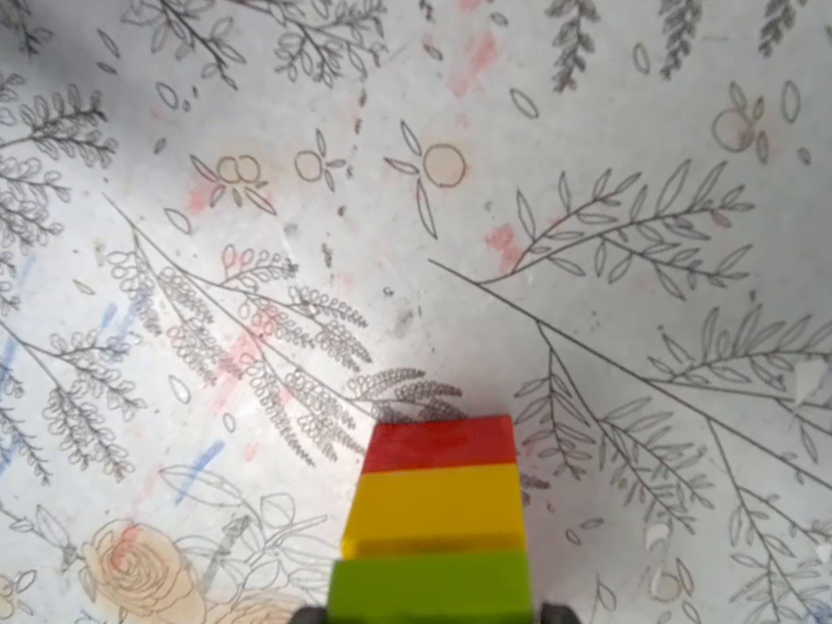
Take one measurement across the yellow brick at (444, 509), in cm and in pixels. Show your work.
Physical span: about 3.1 cm
Opposite edges: (350, 514), (521, 506)
Span in the image = sqrt((521 - 350)^2 + (514 - 506)^2) = 171 px
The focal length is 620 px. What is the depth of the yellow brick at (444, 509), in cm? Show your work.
Distance = focal length * physical span / span in the image = 620 * 3.1 / 171 = 11.2 cm
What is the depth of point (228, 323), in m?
0.14
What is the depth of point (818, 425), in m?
0.13
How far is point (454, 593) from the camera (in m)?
0.09
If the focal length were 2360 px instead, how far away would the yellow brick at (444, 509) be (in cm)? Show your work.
Distance = focal length * physical span / span in the image = 2360 * 3.1 / 171 = 42.8 cm
